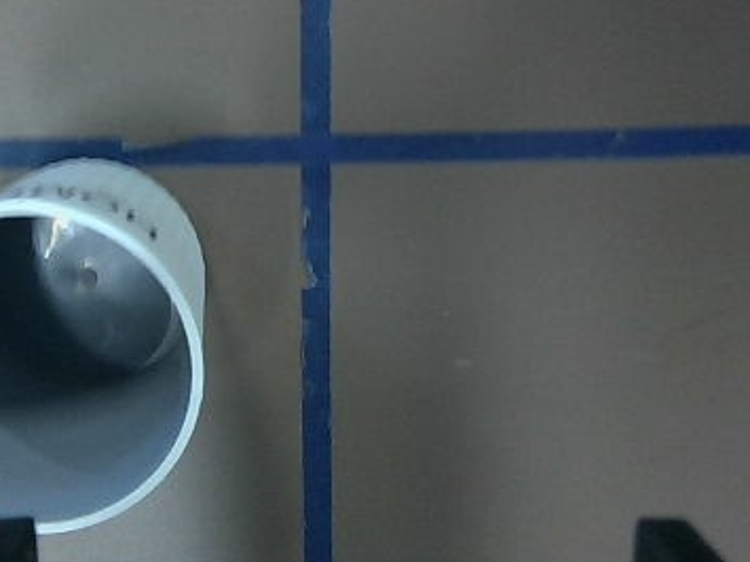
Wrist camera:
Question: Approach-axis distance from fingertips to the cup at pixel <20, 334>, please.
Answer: 16.6 cm

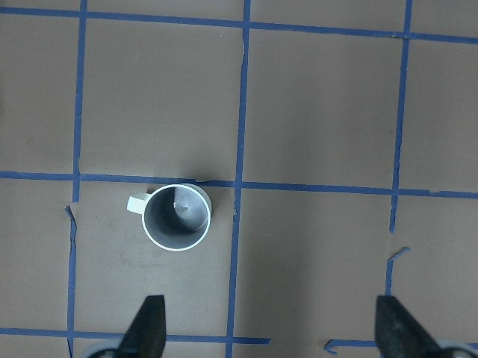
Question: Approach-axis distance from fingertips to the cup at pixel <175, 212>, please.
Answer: 35.8 cm

